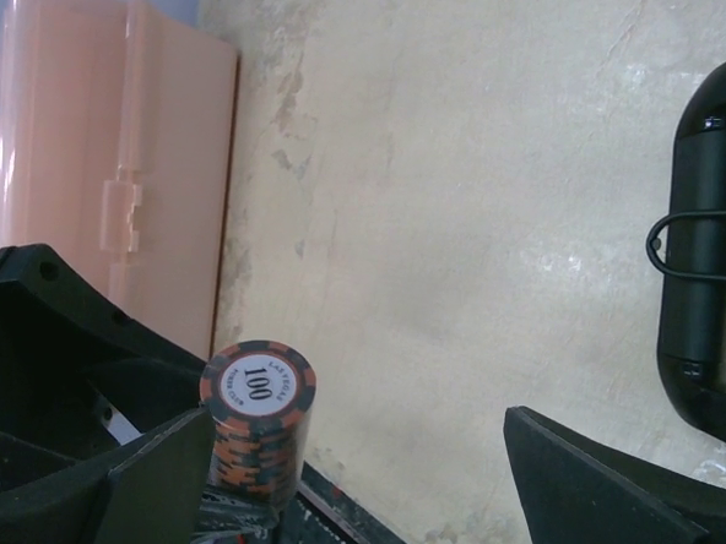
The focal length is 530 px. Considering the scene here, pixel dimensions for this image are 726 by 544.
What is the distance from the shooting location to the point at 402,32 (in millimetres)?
377

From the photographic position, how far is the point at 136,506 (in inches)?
3.66

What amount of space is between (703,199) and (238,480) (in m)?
0.203

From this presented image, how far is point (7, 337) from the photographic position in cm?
18.7

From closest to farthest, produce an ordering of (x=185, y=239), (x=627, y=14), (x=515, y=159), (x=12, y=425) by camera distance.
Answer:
(x=12, y=425) < (x=627, y=14) < (x=515, y=159) < (x=185, y=239)

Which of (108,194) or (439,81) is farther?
(108,194)

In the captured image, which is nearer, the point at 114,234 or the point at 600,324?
the point at 600,324

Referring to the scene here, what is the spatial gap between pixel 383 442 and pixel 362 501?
0.055 m

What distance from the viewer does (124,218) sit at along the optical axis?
0.527 m

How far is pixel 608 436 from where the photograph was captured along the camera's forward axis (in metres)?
0.246

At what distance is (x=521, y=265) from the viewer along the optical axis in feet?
0.952

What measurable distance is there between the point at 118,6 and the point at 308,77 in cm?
20.3

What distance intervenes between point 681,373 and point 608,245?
7.0 cm

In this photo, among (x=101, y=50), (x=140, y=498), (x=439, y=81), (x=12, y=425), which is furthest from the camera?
(x=101, y=50)

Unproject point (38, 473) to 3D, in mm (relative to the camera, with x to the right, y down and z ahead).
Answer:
(-100, 62, 162)

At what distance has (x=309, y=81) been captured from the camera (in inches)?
18.78

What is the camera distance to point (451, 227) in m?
0.332

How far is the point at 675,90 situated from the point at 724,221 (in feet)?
0.227

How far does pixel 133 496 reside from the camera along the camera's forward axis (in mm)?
91

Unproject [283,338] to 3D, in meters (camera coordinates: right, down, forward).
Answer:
(-0.073, 0.062, 0.495)

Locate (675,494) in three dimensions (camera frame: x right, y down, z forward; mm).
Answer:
(45, 32, 75)

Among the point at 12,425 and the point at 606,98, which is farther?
the point at 606,98

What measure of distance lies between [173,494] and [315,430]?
35.0 centimetres
